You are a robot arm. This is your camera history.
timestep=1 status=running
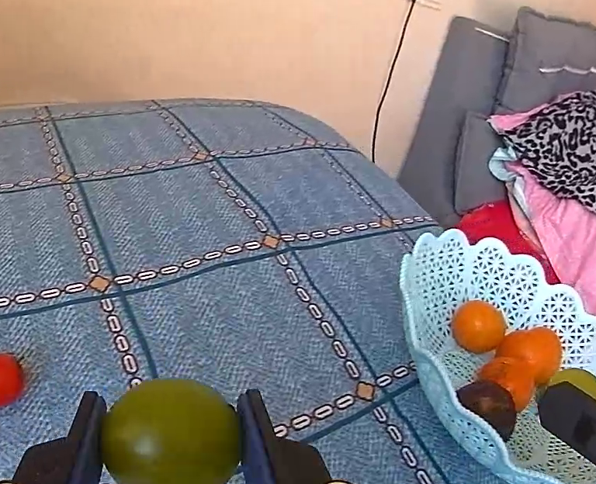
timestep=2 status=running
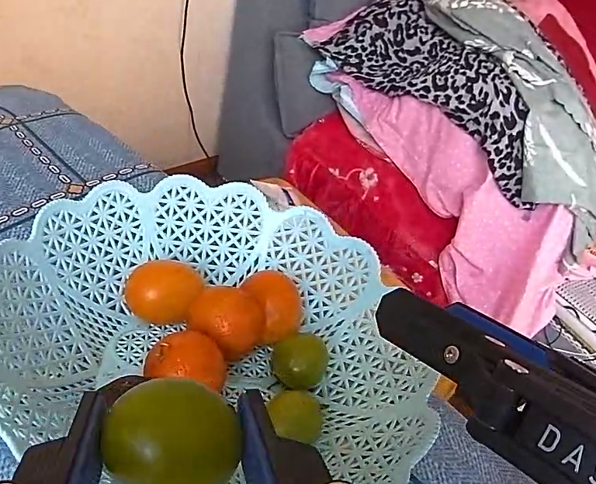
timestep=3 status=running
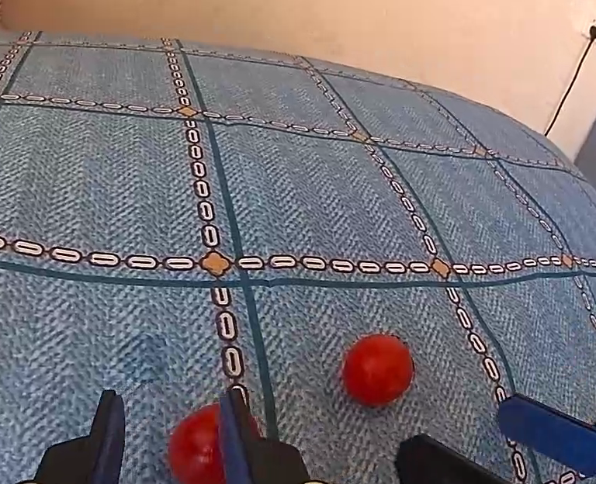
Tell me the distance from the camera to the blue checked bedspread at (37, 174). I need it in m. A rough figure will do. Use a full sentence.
The camera sees the blue checked bedspread at (37, 174) at a depth of 0.20m.
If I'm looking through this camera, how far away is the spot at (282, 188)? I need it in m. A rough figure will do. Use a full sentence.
In this image, the depth of the spot at (282, 188) is roughly 0.25m.
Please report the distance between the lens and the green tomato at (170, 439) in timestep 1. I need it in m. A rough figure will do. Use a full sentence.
The scene depth at the green tomato at (170, 439) in timestep 1 is 0.10m.
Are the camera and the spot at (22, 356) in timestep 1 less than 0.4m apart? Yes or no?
yes
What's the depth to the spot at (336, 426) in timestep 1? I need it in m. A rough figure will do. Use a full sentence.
The camera sees the spot at (336, 426) in timestep 1 at a depth of 0.25m.
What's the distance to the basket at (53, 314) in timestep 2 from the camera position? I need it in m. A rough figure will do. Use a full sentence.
Along the camera's viewing axis, the basket at (53, 314) in timestep 2 is 0.21m out.
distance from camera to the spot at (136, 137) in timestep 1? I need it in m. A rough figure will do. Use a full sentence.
Measured from the camera, the spot at (136, 137) in timestep 1 is 0.43m away.
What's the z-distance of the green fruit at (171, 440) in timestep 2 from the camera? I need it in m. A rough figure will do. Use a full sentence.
In camera coordinates, the green fruit at (171, 440) in timestep 2 has a depth of 0.10m.
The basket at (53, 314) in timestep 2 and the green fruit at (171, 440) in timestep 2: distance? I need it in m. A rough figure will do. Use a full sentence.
The basket at (53, 314) in timestep 2 and the green fruit at (171, 440) in timestep 2 are 0.15m apart.
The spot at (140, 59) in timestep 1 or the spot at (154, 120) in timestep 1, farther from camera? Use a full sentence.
Of the spot at (140, 59) in timestep 1 and the spot at (154, 120) in timestep 1, the more distant from the viewpoint is the spot at (140, 59) in timestep 1.
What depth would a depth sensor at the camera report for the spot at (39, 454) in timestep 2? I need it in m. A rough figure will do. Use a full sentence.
The spot at (39, 454) in timestep 2 appears at a camera distance of 0.08m.
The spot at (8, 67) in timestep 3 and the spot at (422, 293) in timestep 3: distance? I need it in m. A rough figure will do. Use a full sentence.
The vector from the spot at (8, 67) in timestep 3 to the spot at (422, 293) in timestep 3 has a length of 0.30m.
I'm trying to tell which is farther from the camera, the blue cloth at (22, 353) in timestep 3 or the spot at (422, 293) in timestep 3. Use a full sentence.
Seen from the camera, of the blue cloth at (22, 353) in timestep 3 and the spot at (422, 293) in timestep 3 the further one is the spot at (422, 293) in timestep 3.
